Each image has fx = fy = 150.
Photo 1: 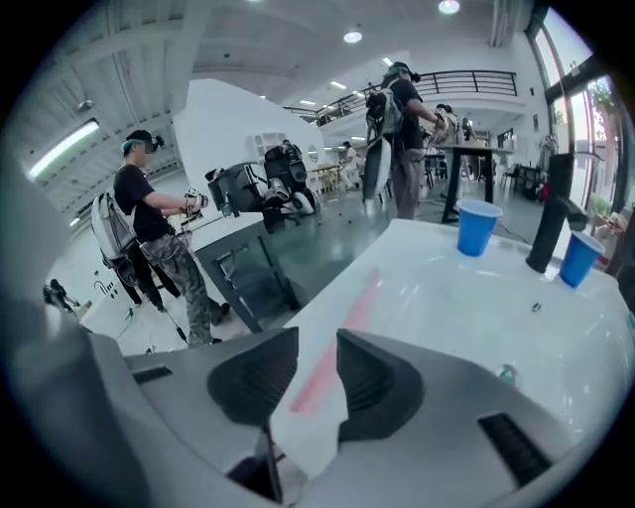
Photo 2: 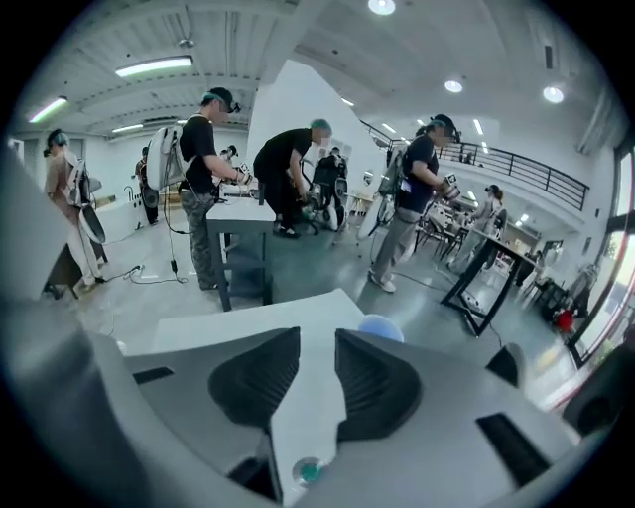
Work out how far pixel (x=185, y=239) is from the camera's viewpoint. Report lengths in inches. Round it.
About 71 in.
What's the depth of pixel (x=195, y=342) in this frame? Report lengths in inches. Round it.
The camera is 7 in from pixel (x=195, y=342).
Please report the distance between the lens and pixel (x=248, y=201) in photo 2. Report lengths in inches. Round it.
Pixel (x=248, y=201) in photo 2 sits about 46 in away.
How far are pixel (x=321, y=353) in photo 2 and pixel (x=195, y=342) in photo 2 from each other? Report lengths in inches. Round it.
8 in
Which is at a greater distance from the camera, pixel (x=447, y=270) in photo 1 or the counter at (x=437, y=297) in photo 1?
My answer is pixel (x=447, y=270) in photo 1.
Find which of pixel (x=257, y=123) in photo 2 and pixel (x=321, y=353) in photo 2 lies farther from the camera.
Pixel (x=257, y=123) in photo 2 is further away.
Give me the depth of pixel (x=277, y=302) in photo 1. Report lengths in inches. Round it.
About 42 in.
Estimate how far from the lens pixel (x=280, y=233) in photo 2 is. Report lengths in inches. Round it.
78 in, roughly.
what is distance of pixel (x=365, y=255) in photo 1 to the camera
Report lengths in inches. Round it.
Around 10 in.
